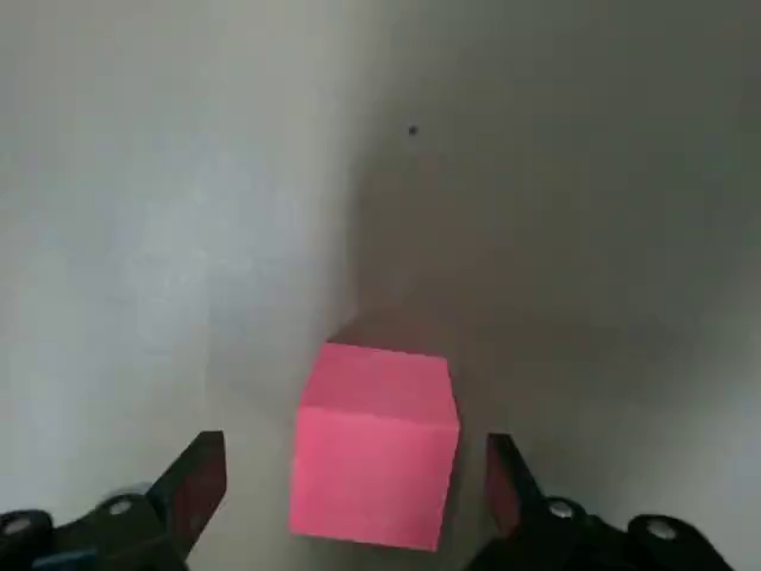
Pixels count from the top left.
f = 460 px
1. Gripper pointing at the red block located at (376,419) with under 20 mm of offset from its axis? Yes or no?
Yes.
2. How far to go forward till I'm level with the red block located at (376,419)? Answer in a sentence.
Along the gripper's pointing direction, the red block located at (376,419) lies ahead of the fingertips by 0.011 m.
